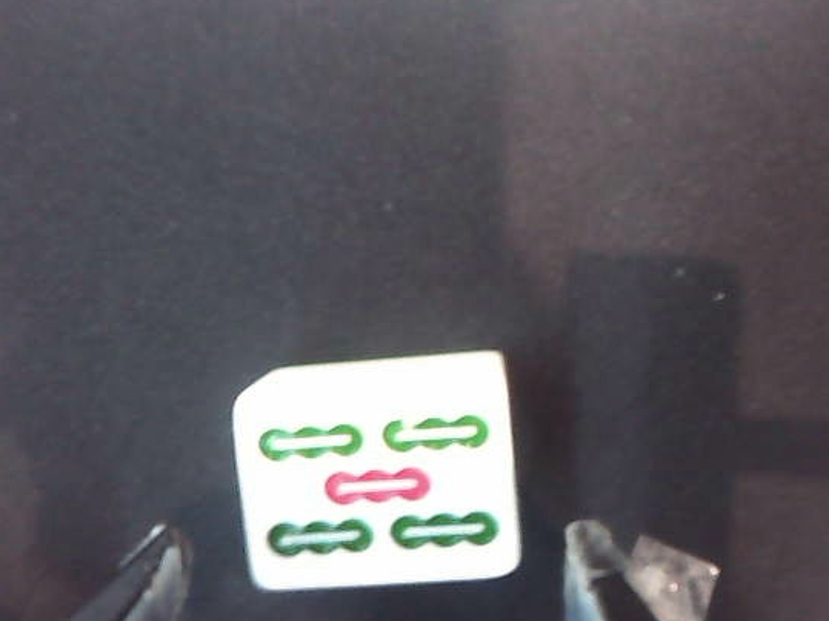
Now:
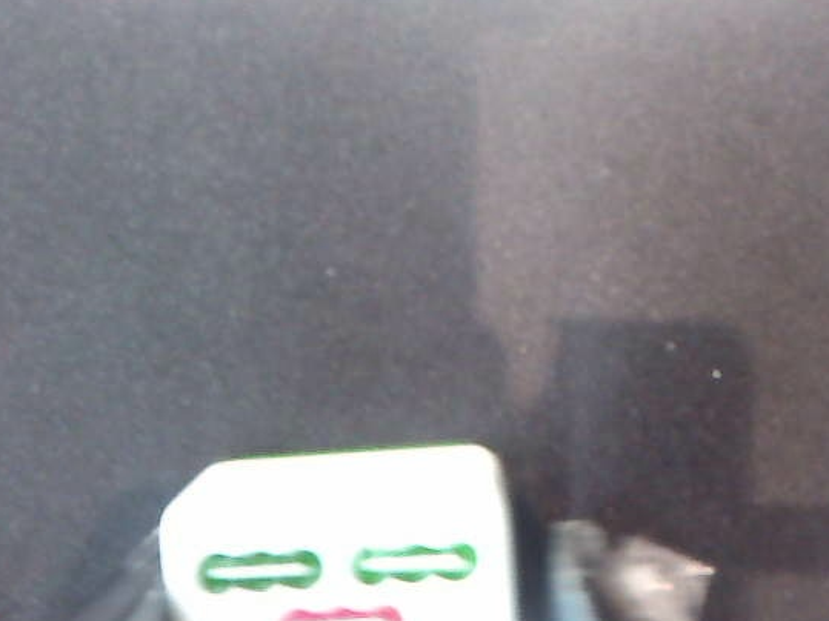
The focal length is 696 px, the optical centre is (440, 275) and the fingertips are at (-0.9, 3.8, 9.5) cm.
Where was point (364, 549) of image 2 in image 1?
[395, 423]
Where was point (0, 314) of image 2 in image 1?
[114, 239]
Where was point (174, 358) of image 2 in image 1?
[257, 278]
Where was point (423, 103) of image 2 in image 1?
[470, 61]
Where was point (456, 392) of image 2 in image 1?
[493, 308]
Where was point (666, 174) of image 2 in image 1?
[680, 122]
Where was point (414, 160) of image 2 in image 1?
[460, 110]
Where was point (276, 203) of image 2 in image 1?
[342, 147]
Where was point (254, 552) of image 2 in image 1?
[304, 428]
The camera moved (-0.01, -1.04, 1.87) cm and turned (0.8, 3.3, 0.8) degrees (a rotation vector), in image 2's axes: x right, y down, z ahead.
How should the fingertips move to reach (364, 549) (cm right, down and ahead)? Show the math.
Match in image 1: (395, 423)
Lens distortion: small
Without the rotation = (395, 423) rotated by (-0.8, -3.3, -0.8) degrees = (357, 435)
Disparity in y = 435 - 549 = -114 px
Pixels from centre = 435 - 275 = 160 px
Depth = (focal length * move down - pixels from centre * move ahead) / disparity = (696 * (-1.04) - 160 * 1.87) / (-114) = (-723.84 - 299.2) / (-114) = -1023.04 / (-114) = 9.0 cm
Right of the camera = (x - centre x) * depth / focal length = (364 - 440) * 9.0 / 696 = -1.0 cm
Down from the camera = (y - centre y) * depth / focal length = (549 - 275) * 9.0 / 696 = 3.5 cm
Offset = (right, down, depth) - fingertips = (-1.0, 3.5, 9.0) - (-0.9, 3.8, 9.5) = (-0.1, -0.3, -0.5) cm
Would the fingertips close on that exact spot? yes
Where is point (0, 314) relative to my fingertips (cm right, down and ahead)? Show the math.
Match in image 1: (114, 239)
Lens distortion: small
Without the rotation = (114, 239) rotated by (-0.8, -3.3, -0.8) degrees = (63, 253)
Disparity in x = 63 - 0 = 63 px
Pixels from centre = 63 - 440 = -377 px
Depth = (focal length * move right - pixels from centre * move ahead) / disparity = (696 * (-0.01) - (-377) * 1.87) / 63 = (-6.96 - (-704.99)) / 63 = 698.03 / 63 = 11.1 cm
Right of the camera = (x - centre x) * depth / focal length = (0 - 440) * 11.1 / 696 = -7.0 cm
Down from the camera = (y - centre y) * depth / focal length = (314 - 275) * 11.1 / 696 = 0.6 cm
Offset = (right, down, depth) - fingertips = (-7.0, 0.6, 11.1) - (-0.9, 3.8, 9.5) = (-6.1, -3.2, 1.6) cm
Would the fingertips close on that exact spot? no
